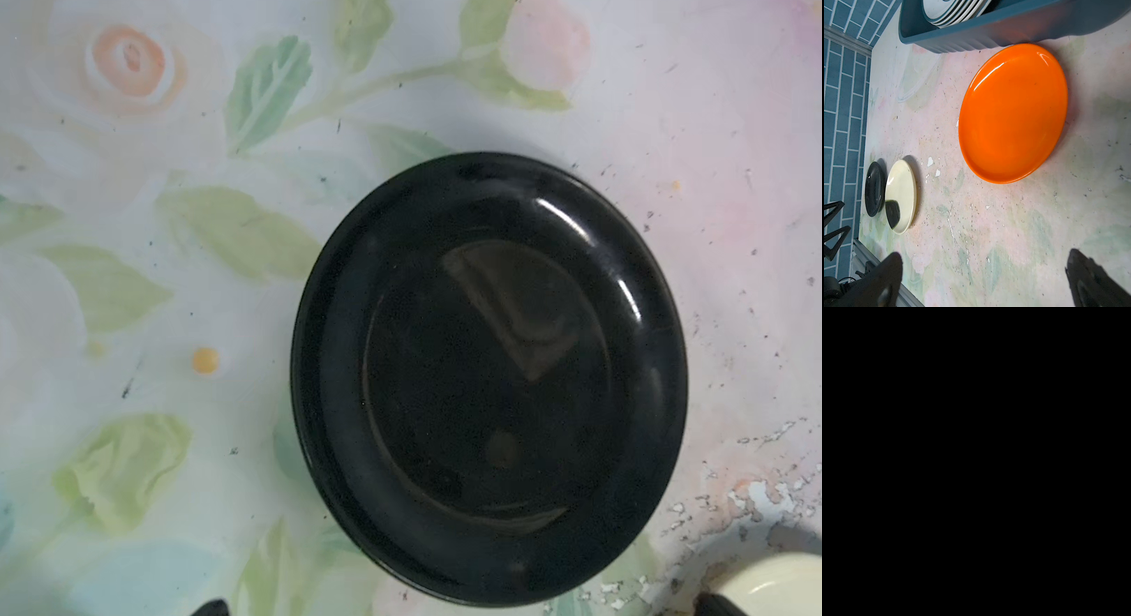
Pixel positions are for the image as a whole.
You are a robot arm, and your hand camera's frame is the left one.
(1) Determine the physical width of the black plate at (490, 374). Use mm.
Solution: Around 149 mm
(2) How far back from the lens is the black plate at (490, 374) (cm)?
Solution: Around 18.1 cm
